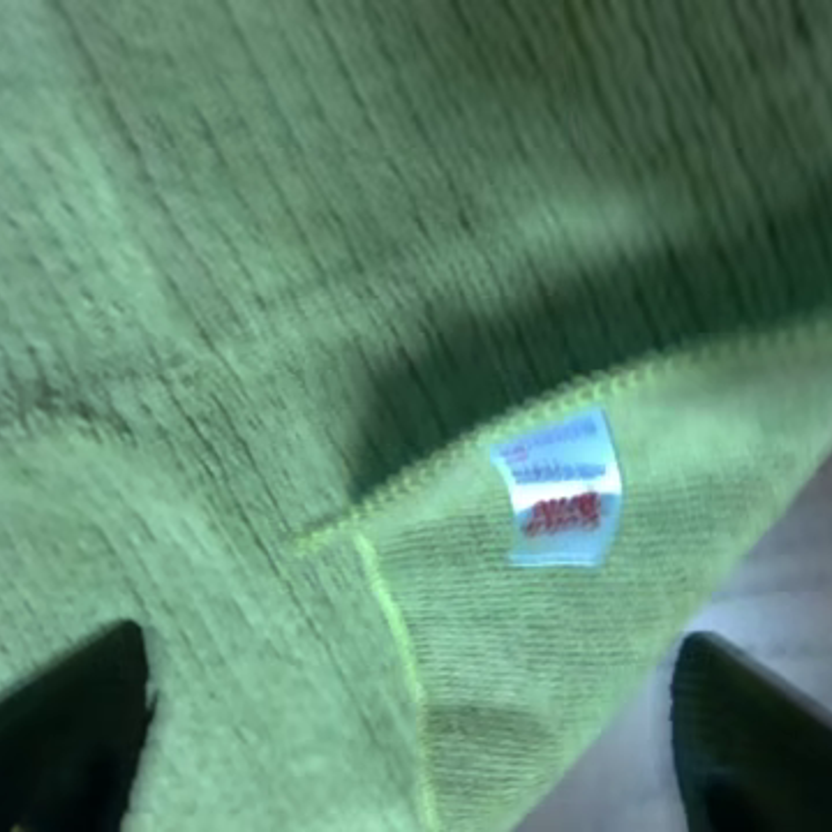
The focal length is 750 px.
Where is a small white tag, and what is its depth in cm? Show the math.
Position in the image: (558, 463)
Edge pixels: (514, 503), (620, 481)
Apparent span = sqrt((620 - 514)**2 + (503 - 481)**2) = 108 px
Physical span ~ 2.1 cm
Distance from the camera = focal length * physical span / apparent span = 750 * 2.1 / 108 = 14.6 cm
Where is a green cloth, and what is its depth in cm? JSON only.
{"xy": [151, 266], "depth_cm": 15.3}
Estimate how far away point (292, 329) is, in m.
0.15
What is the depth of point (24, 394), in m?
0.18
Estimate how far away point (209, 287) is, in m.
0.15
